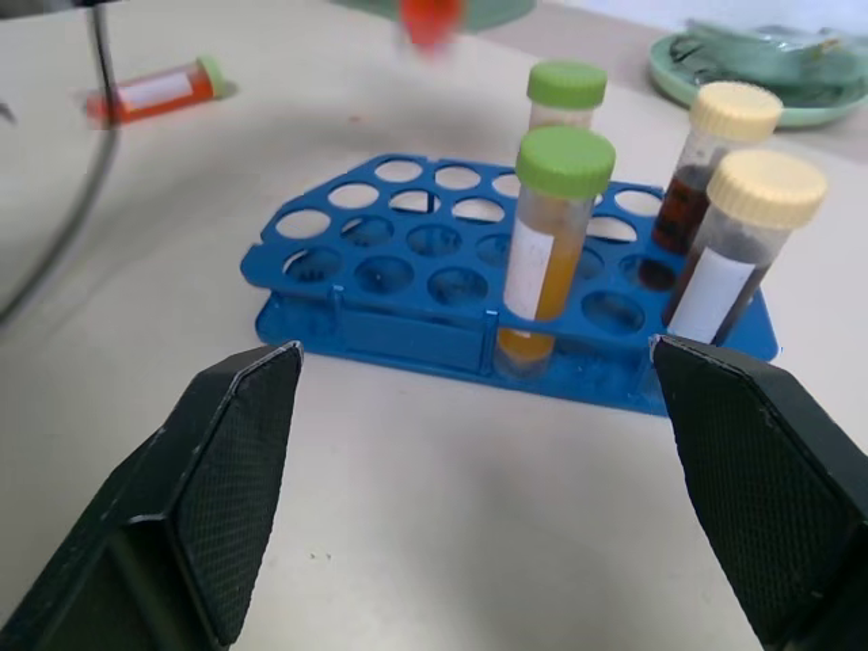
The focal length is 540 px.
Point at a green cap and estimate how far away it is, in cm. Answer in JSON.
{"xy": [564, 162], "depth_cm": 18.0}
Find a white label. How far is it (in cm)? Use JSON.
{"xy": [719, 278], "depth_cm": 19.5}
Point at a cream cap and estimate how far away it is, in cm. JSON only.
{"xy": [764, 189], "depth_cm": 17.2}
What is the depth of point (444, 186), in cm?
32.6
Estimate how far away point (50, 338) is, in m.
0.273
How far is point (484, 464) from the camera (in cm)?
22.9
